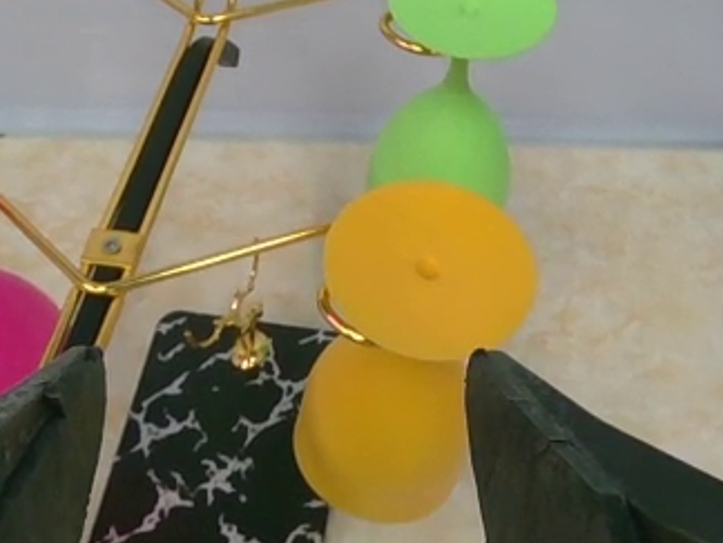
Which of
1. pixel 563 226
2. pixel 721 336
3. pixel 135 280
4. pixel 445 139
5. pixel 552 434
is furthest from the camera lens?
pixel 563 226

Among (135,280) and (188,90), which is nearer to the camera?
(135,280)

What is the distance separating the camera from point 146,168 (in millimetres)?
346

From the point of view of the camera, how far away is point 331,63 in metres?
0.682

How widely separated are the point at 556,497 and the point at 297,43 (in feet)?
1.982

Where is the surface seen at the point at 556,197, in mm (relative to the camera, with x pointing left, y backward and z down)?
(-150, -684, -57)

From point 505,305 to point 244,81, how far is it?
1.489 feet

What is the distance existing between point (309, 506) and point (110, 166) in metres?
0.333

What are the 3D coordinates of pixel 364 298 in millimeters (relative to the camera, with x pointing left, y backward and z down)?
(-1, -303, 9)

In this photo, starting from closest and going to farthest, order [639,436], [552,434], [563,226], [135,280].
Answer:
[552,434]
[135,280]
[639,436]
[563,226]

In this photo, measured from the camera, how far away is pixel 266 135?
72.1cm

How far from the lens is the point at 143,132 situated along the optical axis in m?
0.355

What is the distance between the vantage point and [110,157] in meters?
0.708

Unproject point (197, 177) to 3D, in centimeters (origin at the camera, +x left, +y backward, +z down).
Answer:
(13.2, -69.6, -7.6)

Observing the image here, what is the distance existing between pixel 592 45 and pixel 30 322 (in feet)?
1.515

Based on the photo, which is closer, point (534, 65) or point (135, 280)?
point (135, 280)

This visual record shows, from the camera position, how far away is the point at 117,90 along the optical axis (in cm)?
71.7

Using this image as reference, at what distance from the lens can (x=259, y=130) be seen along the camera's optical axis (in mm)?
723

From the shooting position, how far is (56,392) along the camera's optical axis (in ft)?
0.386

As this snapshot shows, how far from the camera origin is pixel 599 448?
10.1 centimetres

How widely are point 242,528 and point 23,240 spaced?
294mm

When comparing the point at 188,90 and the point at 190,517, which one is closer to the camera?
the point at 188,90

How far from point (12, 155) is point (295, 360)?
318 mm
